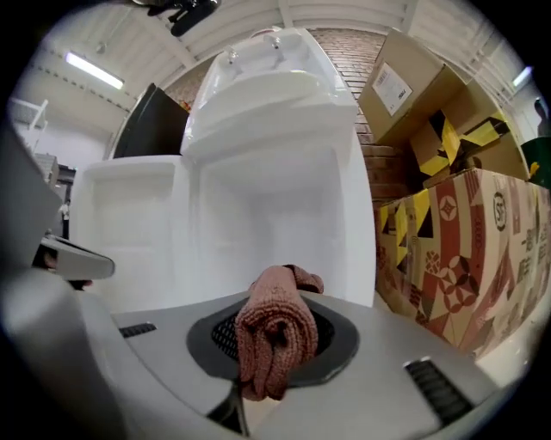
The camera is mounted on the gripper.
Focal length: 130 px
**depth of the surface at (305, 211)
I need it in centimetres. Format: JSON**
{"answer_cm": 33.3}

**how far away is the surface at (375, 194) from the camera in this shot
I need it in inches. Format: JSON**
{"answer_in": 17.2}

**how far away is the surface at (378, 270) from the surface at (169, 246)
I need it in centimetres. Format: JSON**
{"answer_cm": 61.7}

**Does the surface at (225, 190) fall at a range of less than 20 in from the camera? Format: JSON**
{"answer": true}

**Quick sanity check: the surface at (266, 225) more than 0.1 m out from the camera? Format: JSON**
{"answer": true}

